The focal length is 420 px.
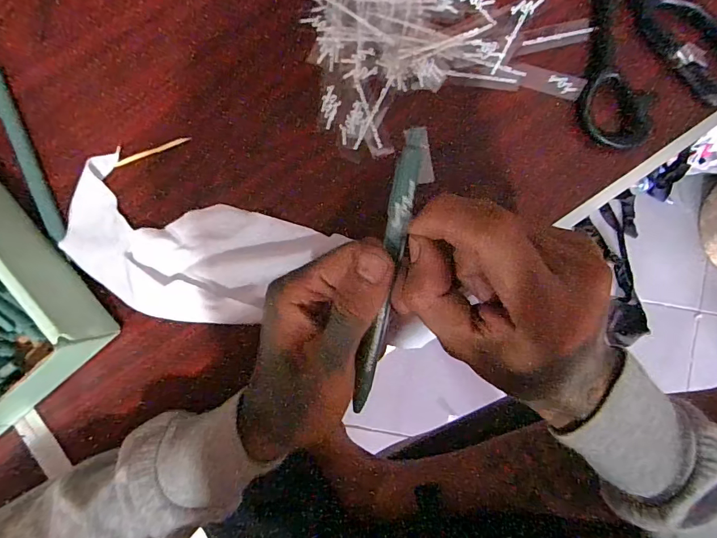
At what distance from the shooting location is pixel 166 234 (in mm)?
294

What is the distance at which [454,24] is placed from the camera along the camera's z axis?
28.1cm

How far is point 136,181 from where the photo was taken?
11.77 inches

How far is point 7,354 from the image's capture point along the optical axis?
284 millimetres

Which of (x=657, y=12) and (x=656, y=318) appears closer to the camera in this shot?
(x=657, y=12)

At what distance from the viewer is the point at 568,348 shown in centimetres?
19.3

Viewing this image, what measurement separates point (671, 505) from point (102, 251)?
14.12 inches

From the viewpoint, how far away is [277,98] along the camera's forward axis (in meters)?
0.297

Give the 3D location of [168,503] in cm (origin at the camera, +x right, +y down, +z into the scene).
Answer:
(-10.1, 12.6, 23.2)

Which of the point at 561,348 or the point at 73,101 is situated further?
the point at 73,101

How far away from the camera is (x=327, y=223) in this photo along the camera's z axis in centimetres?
28.7

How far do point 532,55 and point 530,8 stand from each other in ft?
0.106

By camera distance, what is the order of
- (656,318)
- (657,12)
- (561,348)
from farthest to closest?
1. (656,318)
2. (657,12)
3. (561,348)

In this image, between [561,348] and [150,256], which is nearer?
[561,348]

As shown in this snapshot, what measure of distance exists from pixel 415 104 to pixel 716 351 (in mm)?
919

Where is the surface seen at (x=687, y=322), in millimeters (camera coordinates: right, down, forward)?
(725, 118, 865)

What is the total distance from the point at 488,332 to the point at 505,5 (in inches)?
9.16

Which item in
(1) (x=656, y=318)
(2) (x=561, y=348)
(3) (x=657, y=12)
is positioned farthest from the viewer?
(1) (x=656, y=318)

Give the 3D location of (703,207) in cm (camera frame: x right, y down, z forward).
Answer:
(71.1, -12.7, 80.7)

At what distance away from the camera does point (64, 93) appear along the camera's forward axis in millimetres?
298

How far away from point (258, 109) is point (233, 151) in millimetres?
35

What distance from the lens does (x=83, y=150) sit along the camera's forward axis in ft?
0.981

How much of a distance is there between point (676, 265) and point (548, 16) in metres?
0.848
